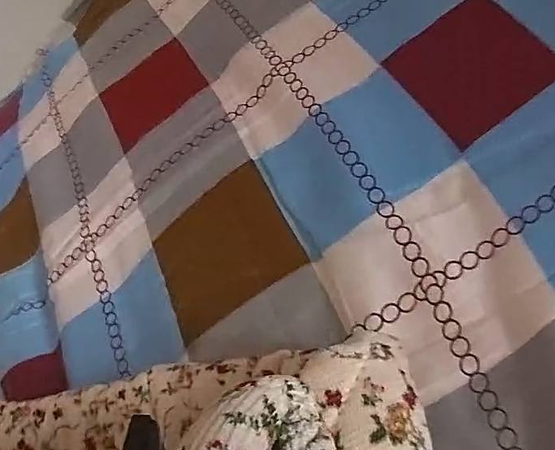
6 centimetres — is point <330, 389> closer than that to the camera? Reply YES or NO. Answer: NO
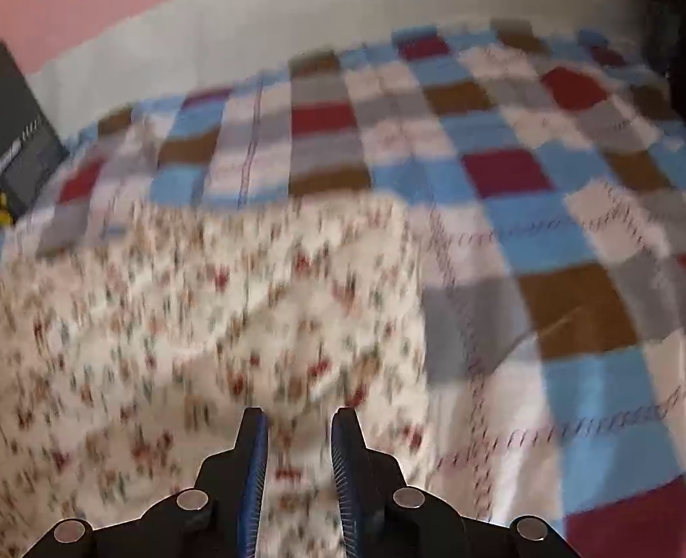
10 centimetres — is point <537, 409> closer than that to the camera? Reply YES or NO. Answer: NO
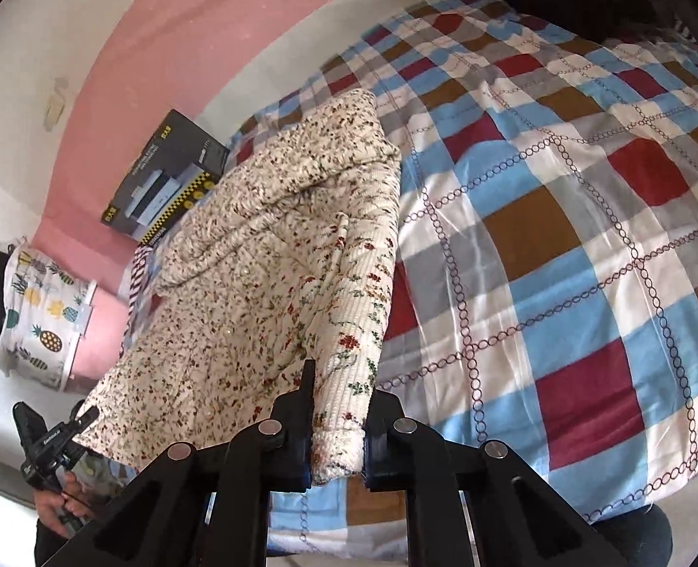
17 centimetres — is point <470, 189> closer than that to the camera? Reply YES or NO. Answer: NO
